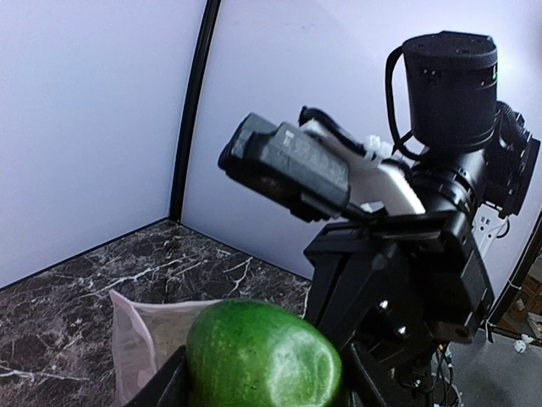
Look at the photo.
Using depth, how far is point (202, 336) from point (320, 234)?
12 cm.

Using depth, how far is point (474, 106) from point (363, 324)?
13 cm.

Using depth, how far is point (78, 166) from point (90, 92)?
16 cm.

